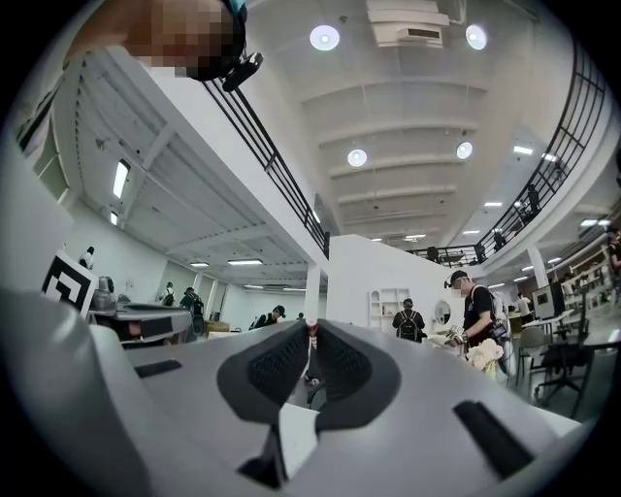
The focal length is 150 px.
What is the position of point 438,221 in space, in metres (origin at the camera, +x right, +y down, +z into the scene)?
(7.357, -1.534, 7.051)

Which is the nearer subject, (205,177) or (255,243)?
(205,177)

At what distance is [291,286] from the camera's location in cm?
665.7

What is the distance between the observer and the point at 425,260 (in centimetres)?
353.4

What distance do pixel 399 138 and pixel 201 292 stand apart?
10.71 m

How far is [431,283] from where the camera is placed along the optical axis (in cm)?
321.2

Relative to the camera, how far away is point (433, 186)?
5357 millimetres

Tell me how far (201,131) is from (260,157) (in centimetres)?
126.5

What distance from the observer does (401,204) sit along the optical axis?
6525 millimetres

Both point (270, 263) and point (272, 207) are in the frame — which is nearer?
point (272, 207)

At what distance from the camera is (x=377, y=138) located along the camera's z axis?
4183mm

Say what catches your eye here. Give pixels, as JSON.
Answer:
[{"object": "straw", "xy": [312, 338]}]

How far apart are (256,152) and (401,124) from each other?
4.70 metres

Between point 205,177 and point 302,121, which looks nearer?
point 205,177

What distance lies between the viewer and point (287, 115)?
2991 mm

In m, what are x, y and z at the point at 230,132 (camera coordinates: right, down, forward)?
(-0.945, -1.315, 1.281)

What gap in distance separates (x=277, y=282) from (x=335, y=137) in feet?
21.18

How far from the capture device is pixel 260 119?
2212 millimetres
